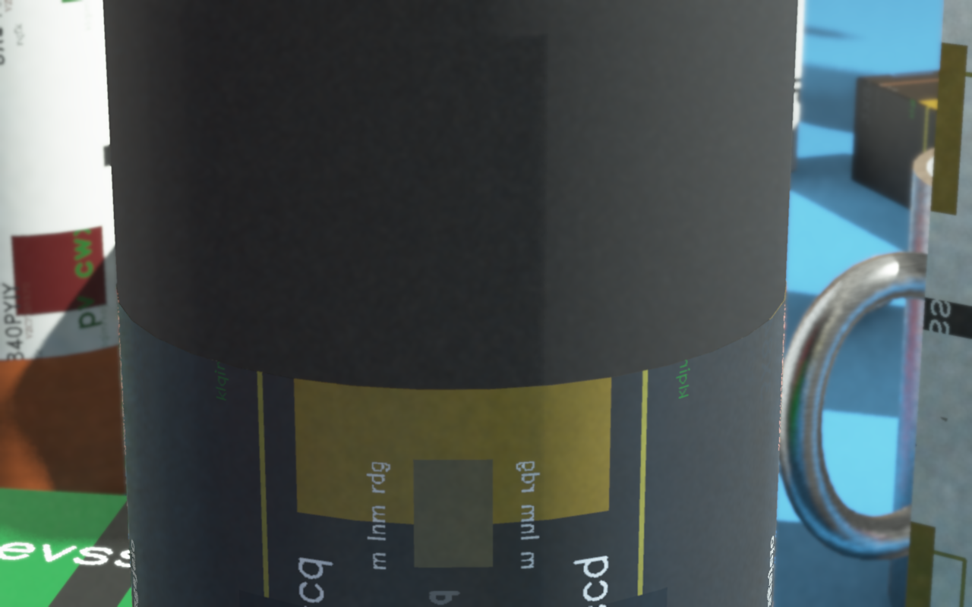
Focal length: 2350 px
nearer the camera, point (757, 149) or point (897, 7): point (757, 149)
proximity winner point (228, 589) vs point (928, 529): point (228, 589)
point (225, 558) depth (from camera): 247 millimeters
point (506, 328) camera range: 231 millimeters
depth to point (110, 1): 245 millimeters
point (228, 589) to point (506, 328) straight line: 44 millimeters
